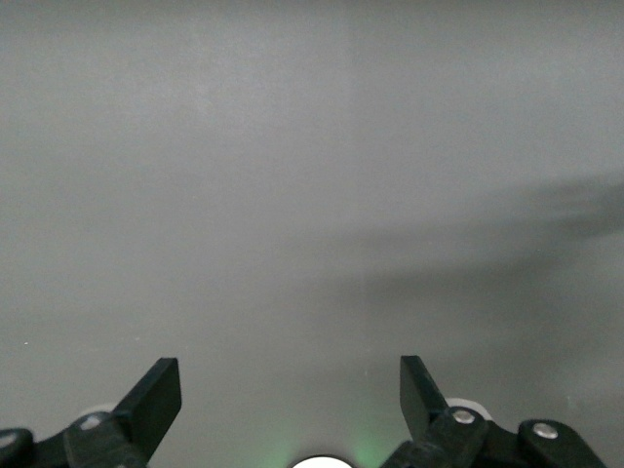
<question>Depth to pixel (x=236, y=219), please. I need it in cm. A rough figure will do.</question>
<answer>~57 centimeters</answer>
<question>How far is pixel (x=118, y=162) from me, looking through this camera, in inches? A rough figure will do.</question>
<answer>~22 inches</answer>
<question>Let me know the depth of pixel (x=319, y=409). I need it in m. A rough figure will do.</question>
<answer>~0.66 meters</answer>
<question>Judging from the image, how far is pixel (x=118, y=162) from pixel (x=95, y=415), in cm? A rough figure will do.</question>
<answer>~53 centimeters</answer>
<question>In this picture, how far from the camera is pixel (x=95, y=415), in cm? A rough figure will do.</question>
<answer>~11 centimeters</answer>
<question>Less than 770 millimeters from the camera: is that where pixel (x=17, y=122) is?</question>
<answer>yes</answer>
